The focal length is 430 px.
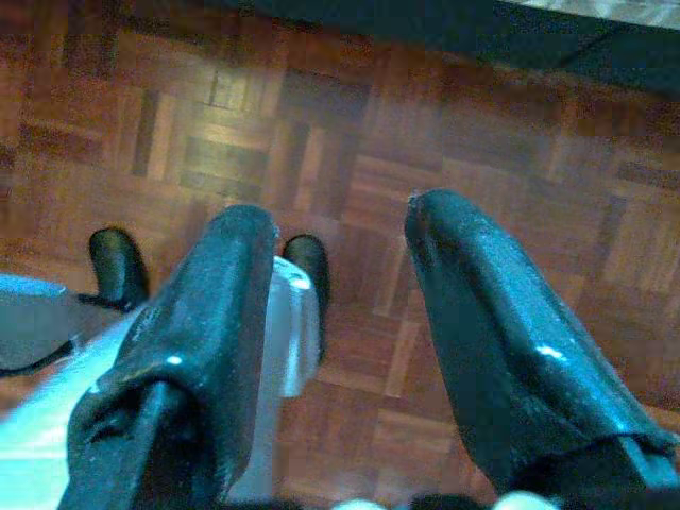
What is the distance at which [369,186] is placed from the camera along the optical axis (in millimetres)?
646

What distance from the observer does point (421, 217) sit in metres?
0.090

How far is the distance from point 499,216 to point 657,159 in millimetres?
244

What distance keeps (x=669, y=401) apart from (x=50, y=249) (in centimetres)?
103.4

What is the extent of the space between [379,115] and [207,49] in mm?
268

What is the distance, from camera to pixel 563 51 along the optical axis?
537 mm

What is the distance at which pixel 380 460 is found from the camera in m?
0.722

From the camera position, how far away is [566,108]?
2.040ft

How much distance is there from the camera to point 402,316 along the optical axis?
67.6 cm

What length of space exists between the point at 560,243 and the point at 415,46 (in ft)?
1.214

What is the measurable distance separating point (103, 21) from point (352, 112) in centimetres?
38.3

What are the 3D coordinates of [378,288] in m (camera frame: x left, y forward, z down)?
(-0.064, 0.670, 0.062)

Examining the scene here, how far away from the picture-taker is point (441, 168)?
0.639 metres

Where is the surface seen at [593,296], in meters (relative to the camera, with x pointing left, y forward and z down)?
(-0.406, 0.671, 0.077)

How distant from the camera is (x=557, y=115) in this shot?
624 mm

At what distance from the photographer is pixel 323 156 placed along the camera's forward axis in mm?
641

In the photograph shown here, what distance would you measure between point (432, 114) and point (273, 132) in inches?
9.34

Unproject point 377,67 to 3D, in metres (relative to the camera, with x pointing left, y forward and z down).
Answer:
(-0.058, 0.616, -0.262)
